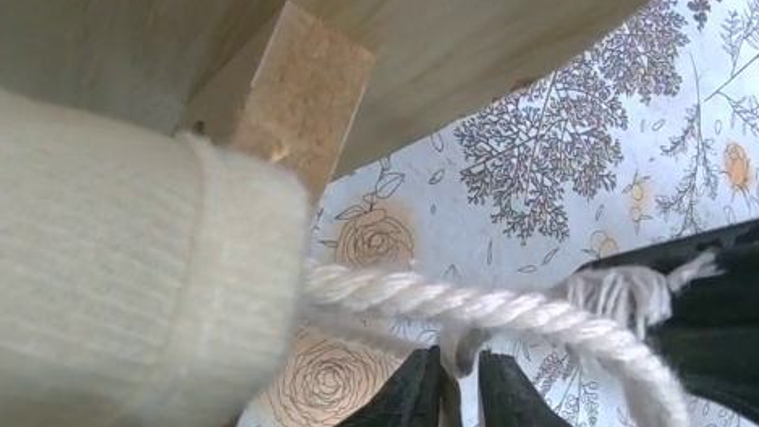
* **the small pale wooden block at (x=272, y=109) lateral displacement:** left 1.0in
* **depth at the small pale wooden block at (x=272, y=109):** 3.7in
